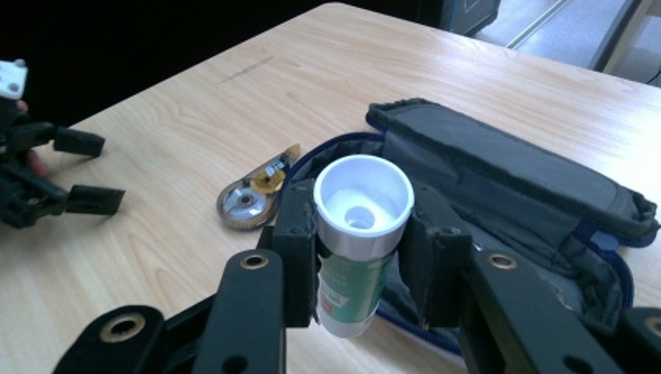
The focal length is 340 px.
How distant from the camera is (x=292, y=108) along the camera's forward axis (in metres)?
0.386

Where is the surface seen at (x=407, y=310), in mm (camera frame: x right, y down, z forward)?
(48, 77, 209)

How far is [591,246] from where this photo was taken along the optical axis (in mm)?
205

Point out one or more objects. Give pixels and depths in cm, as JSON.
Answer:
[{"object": "open black fabric pencil case", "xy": [530, 194], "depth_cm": 22.2}, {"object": "white round cap", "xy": [360, 234], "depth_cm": 8.4}]

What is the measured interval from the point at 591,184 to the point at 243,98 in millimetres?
351

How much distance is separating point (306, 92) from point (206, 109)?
119 millimetres

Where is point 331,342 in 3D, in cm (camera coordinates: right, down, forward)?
(0.1, 9.8, 21.3)

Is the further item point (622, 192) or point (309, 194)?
point (622, 192)

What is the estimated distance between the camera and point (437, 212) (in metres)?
0.085

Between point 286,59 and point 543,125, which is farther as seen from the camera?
point 286,59

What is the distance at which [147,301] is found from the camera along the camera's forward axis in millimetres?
242

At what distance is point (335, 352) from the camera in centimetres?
20.8

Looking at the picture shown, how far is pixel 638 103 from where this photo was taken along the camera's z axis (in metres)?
0.343

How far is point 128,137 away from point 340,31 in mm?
327

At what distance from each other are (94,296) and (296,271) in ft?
0.812

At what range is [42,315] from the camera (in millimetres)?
241

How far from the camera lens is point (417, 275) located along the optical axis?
8.4cm

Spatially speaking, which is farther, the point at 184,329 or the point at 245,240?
the point at 245,240
